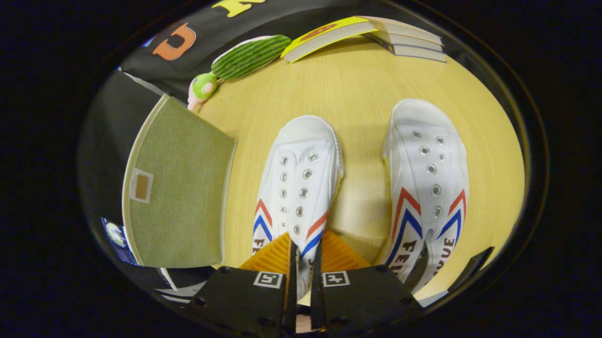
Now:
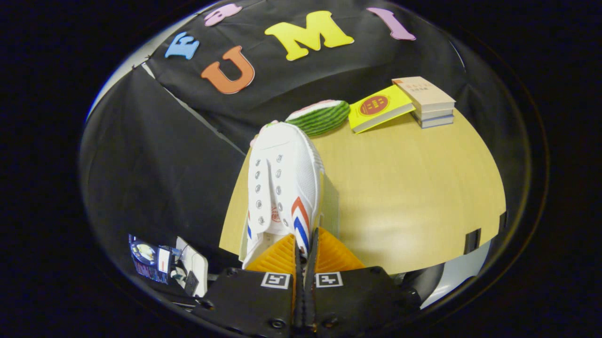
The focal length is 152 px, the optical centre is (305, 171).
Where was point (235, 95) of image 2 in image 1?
[178, 59]
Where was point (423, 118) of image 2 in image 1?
[393, 42]
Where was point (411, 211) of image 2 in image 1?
[353, 182]
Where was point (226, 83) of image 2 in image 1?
[171, 51]
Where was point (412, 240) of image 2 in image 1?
hidden
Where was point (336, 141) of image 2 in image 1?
[263, 77]
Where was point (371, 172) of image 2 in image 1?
[288, 105]
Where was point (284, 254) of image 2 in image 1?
on the gripper
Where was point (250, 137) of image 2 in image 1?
hidden
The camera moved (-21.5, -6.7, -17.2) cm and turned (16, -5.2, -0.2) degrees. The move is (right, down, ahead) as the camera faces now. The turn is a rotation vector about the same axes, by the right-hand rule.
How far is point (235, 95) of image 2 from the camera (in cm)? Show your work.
In image 1: (178, 59)
Lens distortion: too large to triangulate
Depth ≈ 71.1 cm
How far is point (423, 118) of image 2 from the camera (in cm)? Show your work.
In image 1: (393, 42)
Lens distortion: too large to triangulate
Depth ≈ 38.8 cm
